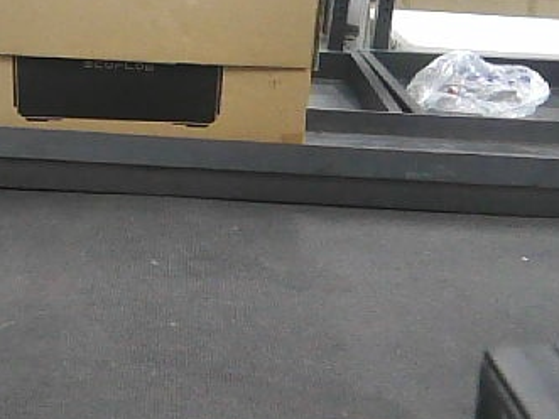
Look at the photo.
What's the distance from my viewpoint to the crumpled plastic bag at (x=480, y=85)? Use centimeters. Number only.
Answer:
181.6
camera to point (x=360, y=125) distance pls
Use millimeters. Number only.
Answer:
1320
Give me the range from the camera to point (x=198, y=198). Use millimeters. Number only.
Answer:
1000
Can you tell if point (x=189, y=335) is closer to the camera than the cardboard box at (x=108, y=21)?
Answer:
yes
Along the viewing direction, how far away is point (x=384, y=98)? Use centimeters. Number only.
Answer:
166.4
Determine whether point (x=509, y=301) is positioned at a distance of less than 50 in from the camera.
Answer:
yes
